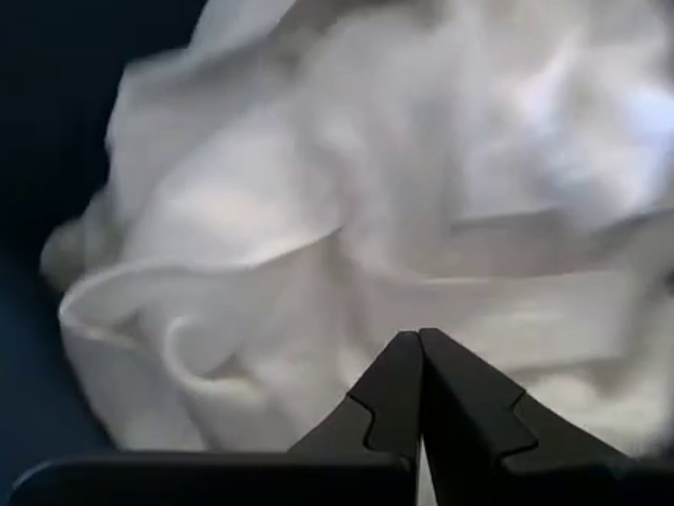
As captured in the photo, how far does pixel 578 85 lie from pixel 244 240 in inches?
5.82

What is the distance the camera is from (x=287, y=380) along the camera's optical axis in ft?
0.60

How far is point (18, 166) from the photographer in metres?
0.23

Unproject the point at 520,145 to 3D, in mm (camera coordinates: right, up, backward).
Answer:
(73, 43, -199)

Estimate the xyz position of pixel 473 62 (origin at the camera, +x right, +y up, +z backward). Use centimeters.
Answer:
(5.6, 7.8, -20.7)

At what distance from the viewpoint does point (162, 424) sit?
184 mm

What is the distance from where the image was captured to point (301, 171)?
207 millimetres

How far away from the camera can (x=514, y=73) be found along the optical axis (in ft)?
0.68

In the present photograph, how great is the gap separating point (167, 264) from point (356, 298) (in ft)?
0.23

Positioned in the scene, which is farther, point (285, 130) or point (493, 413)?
point (285, 130)

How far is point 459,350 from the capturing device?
3.54 inches

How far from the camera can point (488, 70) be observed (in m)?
0.21

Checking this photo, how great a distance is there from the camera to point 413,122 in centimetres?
21.0

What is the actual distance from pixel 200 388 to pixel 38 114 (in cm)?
14.2

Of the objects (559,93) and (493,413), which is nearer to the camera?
(493,413)

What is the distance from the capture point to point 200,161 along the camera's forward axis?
20.5cm

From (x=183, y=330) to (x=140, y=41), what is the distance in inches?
5.45

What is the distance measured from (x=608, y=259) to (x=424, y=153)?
3.39 inches

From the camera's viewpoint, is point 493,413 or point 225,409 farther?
point 225,409

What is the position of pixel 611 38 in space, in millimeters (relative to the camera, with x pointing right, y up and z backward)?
(118, 92, -212)

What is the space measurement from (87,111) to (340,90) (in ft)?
0.38
